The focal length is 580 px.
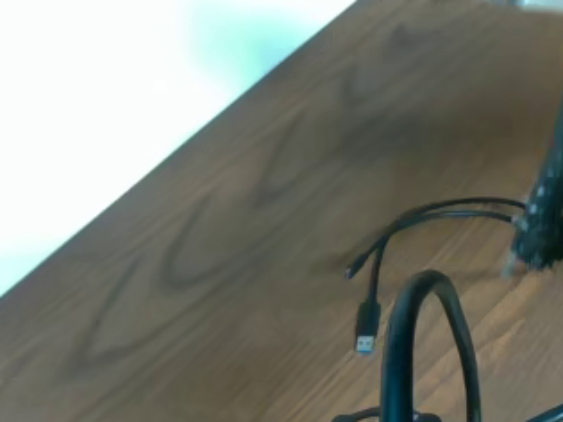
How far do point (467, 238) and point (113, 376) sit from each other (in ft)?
0.98

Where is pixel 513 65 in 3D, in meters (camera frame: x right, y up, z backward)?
(0.230, 0.146, -0.554)

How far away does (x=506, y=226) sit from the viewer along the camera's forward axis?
46.2 cm

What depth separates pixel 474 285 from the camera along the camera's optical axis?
0.44m

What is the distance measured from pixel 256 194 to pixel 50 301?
0.19 meters

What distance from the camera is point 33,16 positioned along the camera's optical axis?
430mm

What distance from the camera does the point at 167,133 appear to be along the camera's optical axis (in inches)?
22.32

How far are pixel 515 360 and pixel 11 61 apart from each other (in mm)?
411

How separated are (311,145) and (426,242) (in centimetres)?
14.9

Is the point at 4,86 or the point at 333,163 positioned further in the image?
the point at 333,163

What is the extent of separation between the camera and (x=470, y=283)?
17.43 inches

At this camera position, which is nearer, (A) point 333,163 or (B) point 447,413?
(B) point 447,413

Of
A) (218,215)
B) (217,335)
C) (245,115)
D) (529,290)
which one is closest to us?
(529,290)

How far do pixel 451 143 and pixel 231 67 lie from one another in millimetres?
221

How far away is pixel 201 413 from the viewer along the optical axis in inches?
17.21

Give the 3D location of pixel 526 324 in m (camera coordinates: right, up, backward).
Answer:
(0.186, -0.086, -0.414)

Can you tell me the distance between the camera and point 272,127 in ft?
1.89

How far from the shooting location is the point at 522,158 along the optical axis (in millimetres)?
494

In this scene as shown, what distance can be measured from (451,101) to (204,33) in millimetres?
233

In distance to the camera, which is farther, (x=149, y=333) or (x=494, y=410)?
(x=149, y=333)

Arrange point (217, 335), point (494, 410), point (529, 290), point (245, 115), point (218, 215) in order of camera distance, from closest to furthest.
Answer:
point (494, 410), point (529, 290), point (217, 335), point (218, 215), point (245, 115)

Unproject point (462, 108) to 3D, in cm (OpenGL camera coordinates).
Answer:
(17.2, 9.8, -53.8)

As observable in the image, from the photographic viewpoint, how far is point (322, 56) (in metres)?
0.61
